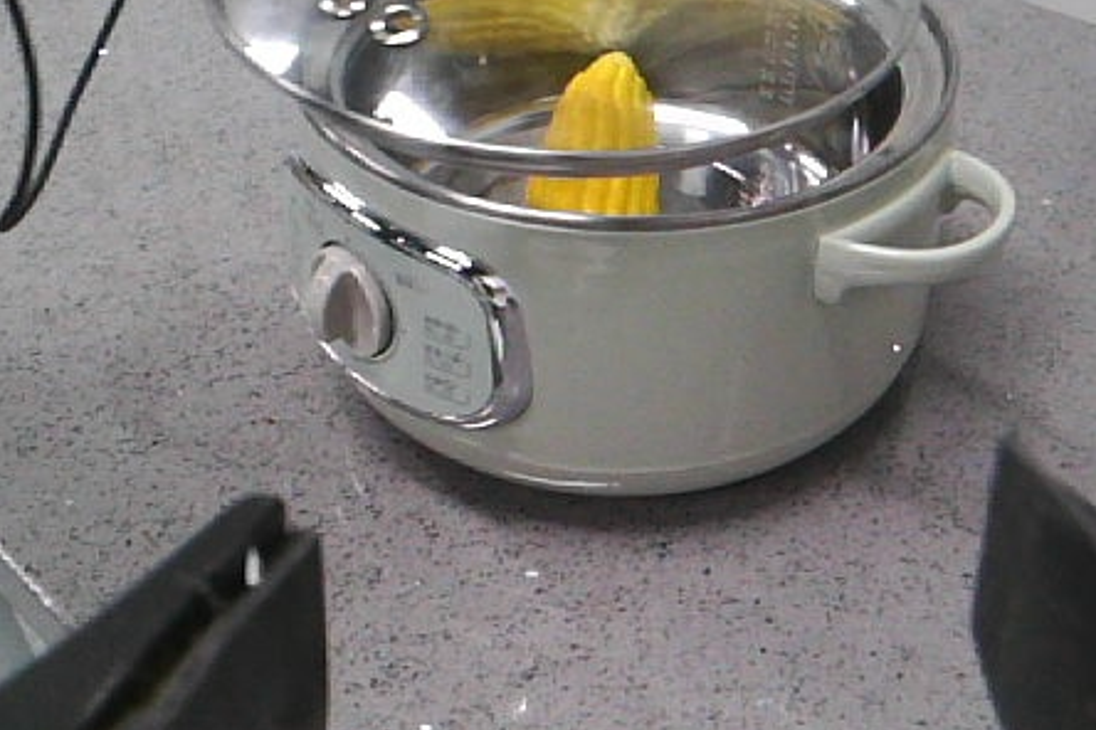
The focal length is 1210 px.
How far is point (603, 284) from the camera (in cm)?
35.5
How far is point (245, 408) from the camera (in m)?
0.475
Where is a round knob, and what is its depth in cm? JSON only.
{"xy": [344, 304], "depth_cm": 39.2}
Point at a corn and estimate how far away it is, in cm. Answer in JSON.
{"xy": [608, 107], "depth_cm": 48.4}
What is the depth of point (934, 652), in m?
0.391
